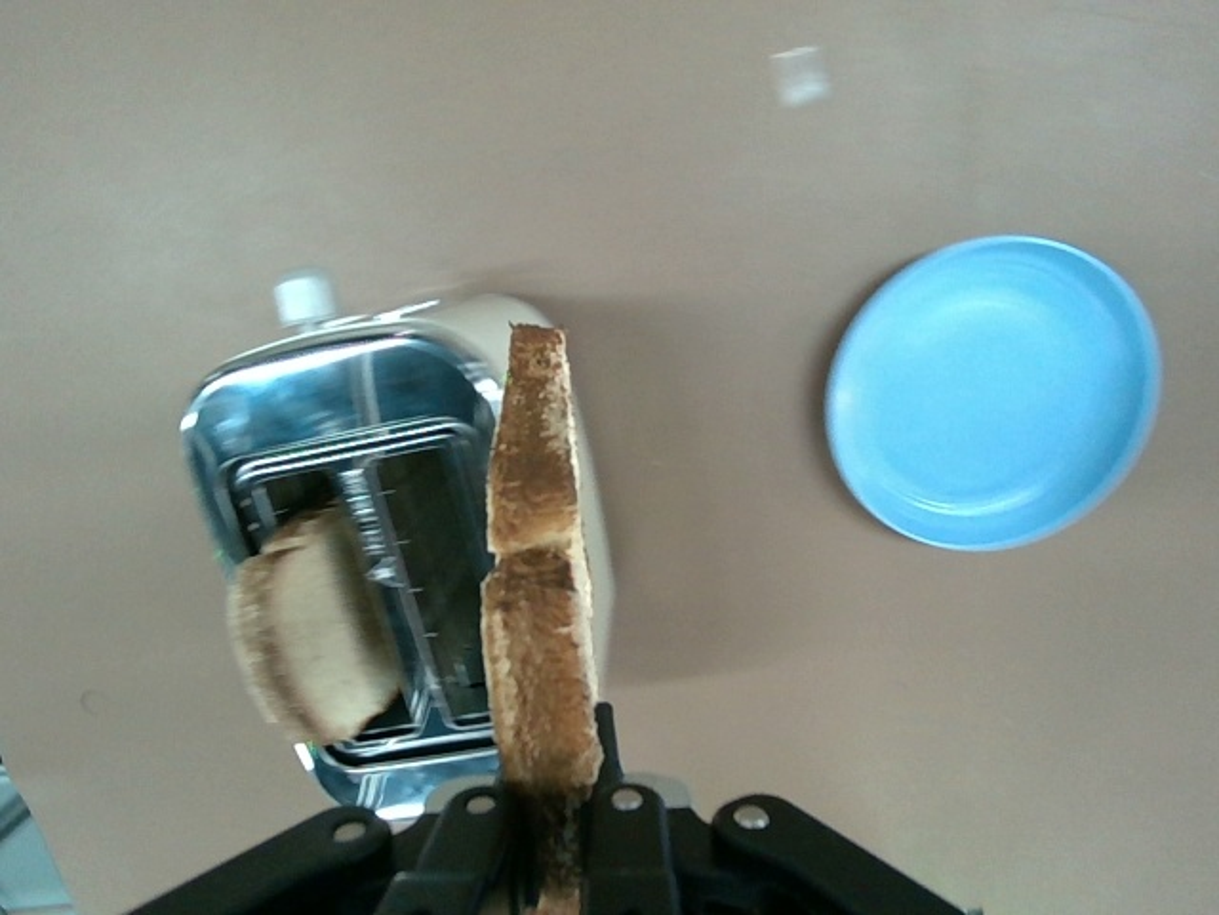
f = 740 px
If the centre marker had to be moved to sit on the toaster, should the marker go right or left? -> left
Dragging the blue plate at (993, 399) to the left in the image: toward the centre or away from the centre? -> toward the centre
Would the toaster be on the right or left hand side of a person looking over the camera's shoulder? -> left
